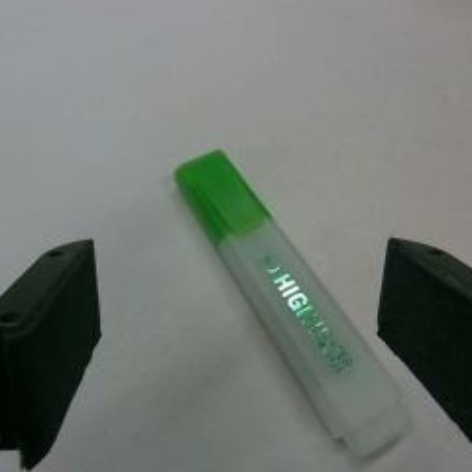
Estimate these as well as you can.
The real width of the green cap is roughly 2.4 cm.
